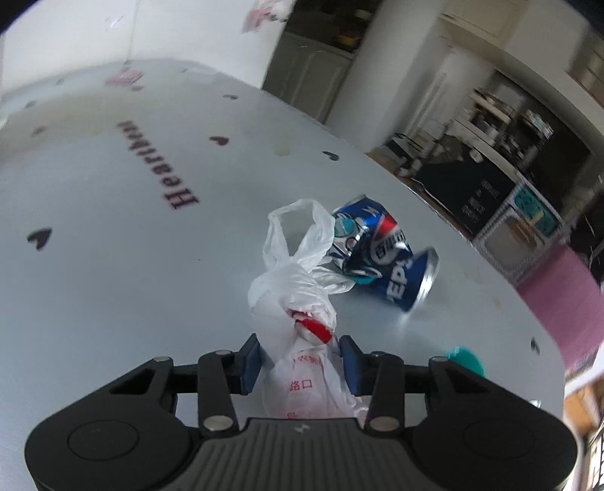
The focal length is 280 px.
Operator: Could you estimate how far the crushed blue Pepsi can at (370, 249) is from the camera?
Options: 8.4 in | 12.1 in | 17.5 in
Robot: 8.4 in
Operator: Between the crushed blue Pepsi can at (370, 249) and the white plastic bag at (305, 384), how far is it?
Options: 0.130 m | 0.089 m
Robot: 0.130 m
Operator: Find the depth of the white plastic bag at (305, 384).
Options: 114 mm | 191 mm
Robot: 114 mm
